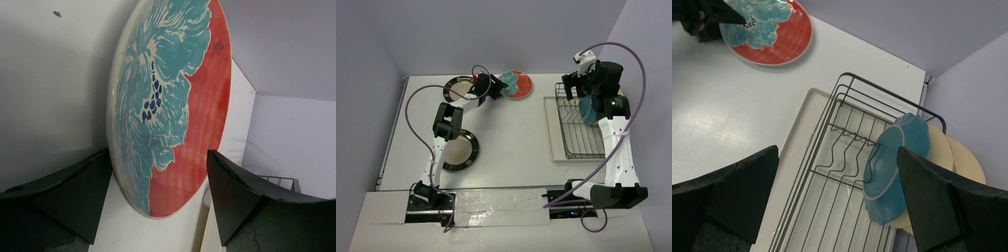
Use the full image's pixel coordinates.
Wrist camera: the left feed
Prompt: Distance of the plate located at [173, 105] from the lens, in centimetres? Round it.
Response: 19 centimetres

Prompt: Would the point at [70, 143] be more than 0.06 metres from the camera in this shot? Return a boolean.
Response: true

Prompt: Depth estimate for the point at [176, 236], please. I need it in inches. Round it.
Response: 11 inches

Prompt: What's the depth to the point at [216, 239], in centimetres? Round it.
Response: 33 centimetres

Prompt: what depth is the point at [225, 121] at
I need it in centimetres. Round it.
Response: 28 centimetres

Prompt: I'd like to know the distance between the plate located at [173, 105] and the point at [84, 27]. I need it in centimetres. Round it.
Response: 10 centimetres

